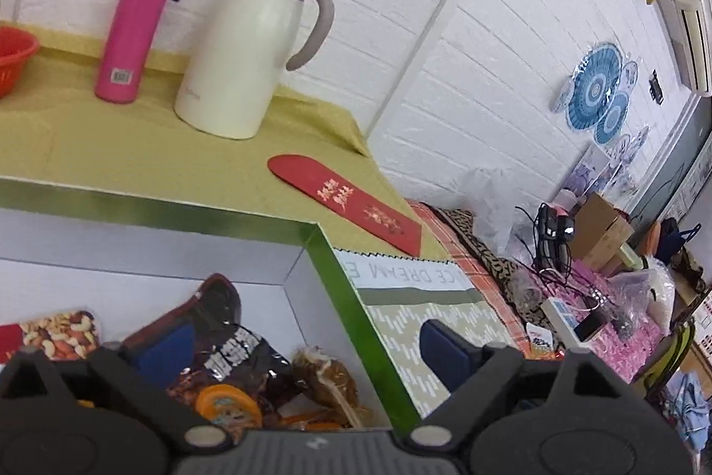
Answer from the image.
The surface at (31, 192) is 67 mm above the table.
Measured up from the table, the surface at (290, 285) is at 15 mm.
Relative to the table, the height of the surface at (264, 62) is 113 mm.
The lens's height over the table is 211 mm.
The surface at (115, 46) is 76 mm above the table.
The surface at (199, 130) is 0 mm above the table.
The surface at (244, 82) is 81 mm above the table.
